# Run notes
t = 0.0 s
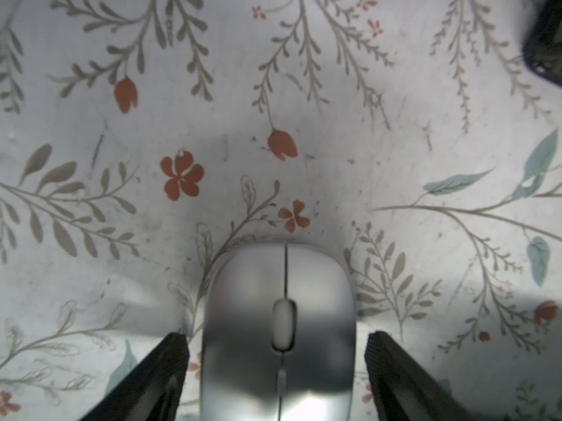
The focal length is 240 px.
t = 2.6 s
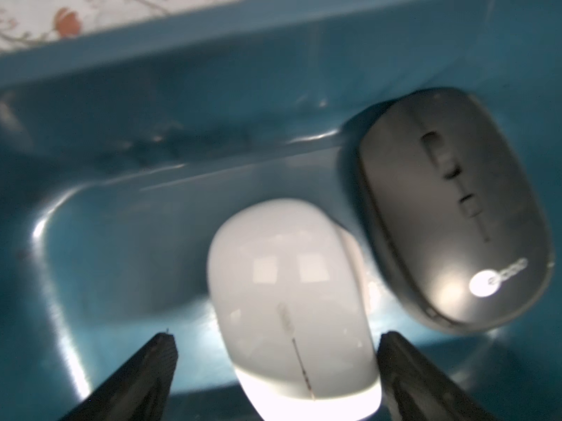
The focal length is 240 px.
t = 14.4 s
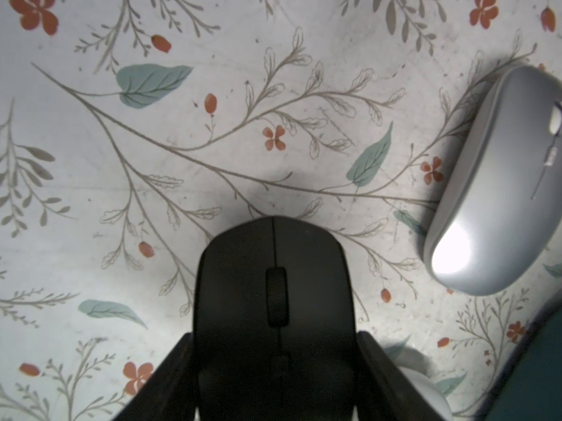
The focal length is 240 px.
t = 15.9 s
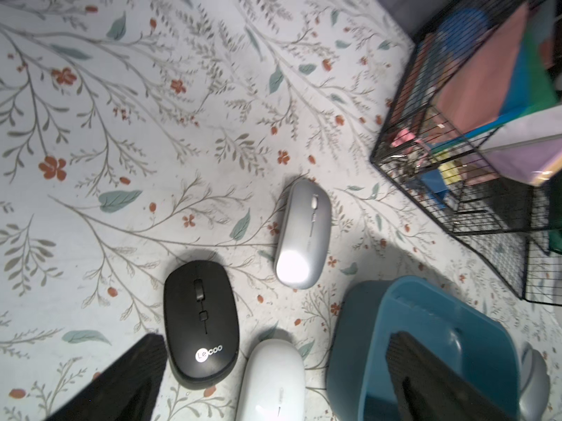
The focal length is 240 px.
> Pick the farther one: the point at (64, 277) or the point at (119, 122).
My answer is the point at (119, 122).
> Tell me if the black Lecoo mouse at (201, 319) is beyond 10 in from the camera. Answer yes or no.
No.
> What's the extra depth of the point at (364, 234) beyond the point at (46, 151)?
Looks like 5.2 in.
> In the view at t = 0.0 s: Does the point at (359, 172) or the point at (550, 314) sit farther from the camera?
That's the point at (550, 314).
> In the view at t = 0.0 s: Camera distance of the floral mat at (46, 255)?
The floral mat at (46, 255) sits about 3.5 in away.
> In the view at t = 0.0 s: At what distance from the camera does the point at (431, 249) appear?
4.1 in.
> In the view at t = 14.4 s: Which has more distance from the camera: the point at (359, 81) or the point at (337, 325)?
The point at (359, 81).
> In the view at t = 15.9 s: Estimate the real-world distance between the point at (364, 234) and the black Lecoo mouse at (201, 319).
It comes to 8.7 in.
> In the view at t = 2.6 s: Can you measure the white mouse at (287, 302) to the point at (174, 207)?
About 2.5 in.
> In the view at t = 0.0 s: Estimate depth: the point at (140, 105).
3.2 in.
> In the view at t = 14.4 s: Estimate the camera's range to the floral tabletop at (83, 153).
Its depth is about 4.1 in.
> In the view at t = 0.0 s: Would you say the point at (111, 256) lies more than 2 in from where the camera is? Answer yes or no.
Yes.
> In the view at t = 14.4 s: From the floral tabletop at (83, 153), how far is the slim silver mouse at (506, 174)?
My estimate is 7.7 in.
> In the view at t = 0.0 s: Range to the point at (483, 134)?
That's 3.8 in.
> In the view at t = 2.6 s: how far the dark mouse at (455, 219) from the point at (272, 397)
Straight line: 3.5 in.
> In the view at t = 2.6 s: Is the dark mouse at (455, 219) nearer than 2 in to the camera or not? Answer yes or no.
No.
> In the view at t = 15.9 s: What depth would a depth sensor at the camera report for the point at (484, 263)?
Around 16.5 in.
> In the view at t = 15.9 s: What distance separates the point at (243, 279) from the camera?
9.3 in.
